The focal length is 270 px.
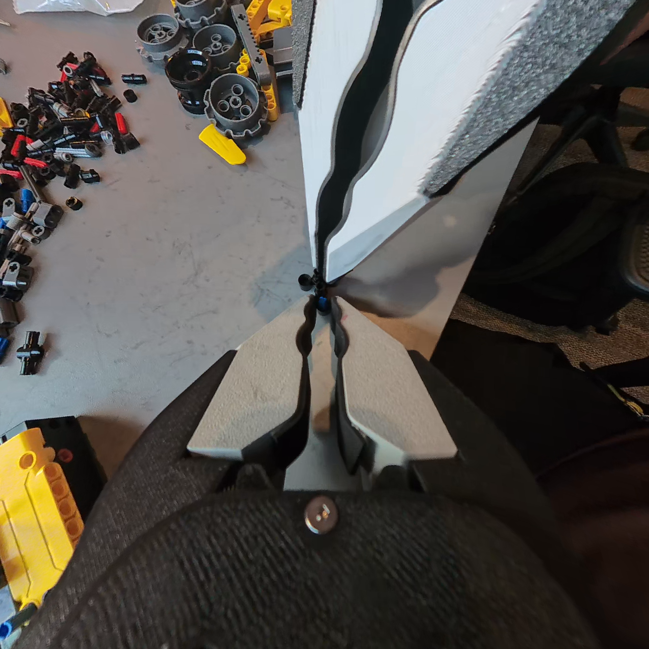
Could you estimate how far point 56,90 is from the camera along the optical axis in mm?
192

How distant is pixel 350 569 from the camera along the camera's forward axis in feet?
0.142

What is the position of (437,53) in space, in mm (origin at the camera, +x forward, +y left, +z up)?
(65, -27, 65)

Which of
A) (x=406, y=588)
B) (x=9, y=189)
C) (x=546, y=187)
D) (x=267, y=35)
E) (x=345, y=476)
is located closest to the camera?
(x=406, y=588)

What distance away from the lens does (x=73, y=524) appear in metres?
0.107

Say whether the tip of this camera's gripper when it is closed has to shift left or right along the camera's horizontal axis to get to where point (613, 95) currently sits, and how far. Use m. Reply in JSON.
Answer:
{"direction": "right", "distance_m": 0.741}

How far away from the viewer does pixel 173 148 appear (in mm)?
185

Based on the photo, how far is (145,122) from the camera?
0.626ft

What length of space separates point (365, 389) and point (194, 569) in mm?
53

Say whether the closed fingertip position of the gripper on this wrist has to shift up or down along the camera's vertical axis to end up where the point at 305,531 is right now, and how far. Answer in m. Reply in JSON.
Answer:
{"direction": "down", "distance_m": 0.051}

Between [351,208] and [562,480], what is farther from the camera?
[562,480]

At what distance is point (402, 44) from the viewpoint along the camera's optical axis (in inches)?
2.75

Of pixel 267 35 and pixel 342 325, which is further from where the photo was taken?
pixel 267 35

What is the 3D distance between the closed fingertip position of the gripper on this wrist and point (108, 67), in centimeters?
24.6

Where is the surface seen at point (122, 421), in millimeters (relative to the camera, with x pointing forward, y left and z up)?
(144, 107, -51)

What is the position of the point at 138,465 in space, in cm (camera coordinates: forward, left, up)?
(6.1, 4.2, -3.2)

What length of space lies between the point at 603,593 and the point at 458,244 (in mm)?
188

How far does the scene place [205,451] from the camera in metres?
0.064

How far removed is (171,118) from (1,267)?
143 mm

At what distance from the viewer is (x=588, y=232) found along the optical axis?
0.471 m

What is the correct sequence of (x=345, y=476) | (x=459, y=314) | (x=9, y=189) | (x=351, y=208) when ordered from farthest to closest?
(x=459, y=314), (x=9, y=189), (x=345, y=476), (x=351, y=208)

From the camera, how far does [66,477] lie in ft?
0.398

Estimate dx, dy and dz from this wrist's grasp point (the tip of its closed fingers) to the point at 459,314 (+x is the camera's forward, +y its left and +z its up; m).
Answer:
(0.695, -0.422, 0.016)

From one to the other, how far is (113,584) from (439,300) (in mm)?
157

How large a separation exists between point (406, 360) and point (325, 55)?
0.100m

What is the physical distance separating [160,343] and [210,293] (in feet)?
0.129

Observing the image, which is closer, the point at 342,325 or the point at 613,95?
the point at 342,325
